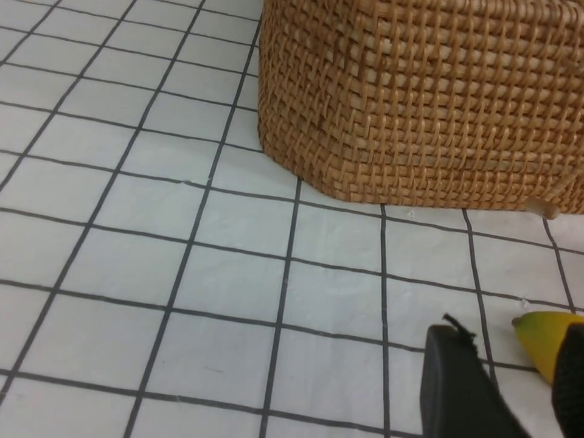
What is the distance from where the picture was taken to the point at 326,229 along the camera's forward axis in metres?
0.278

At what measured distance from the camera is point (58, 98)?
1.046 ft

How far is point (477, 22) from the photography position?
0.229 metres

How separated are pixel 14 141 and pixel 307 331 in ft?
0.600

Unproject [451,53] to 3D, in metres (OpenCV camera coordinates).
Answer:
(0.069, -0.071, 0.237)

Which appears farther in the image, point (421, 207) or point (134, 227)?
point (421, 207)

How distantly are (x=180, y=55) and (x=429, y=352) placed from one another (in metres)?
0.317

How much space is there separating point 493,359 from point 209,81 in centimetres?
23.8

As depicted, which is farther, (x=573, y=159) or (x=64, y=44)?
(x=64, y=44)

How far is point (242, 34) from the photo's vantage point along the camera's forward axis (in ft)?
1.336

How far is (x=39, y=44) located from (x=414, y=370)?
11.94 inches

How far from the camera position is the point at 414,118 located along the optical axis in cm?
25.8

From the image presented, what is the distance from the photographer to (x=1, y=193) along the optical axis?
10.27 inches

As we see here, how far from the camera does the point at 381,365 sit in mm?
227

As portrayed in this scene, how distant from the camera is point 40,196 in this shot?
26.4 cm

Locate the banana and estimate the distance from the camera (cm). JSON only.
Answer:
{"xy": [545, 347], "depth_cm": 22.4}

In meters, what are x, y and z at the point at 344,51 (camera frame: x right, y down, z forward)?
(0.023, -0.073, 0.240)

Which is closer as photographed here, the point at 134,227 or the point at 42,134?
the point at 134,227
